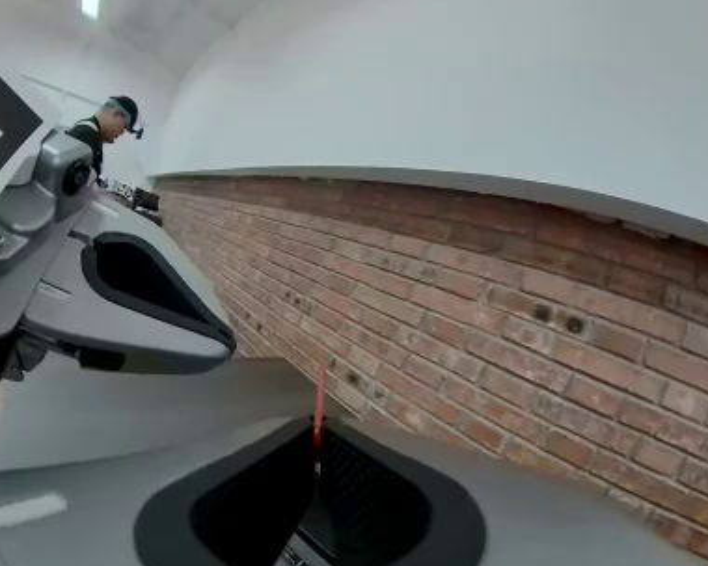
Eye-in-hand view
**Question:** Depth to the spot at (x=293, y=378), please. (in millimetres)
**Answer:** 827 millimetres

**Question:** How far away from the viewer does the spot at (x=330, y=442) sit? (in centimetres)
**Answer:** 9.6 centimetres

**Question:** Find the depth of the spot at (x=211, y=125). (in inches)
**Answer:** 64.1 inches

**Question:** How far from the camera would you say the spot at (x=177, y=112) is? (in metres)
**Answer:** 2.572 metres

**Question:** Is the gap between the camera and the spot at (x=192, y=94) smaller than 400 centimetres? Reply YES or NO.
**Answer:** YES

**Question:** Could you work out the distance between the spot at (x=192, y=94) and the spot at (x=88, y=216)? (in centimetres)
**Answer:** 334.0 centimetres

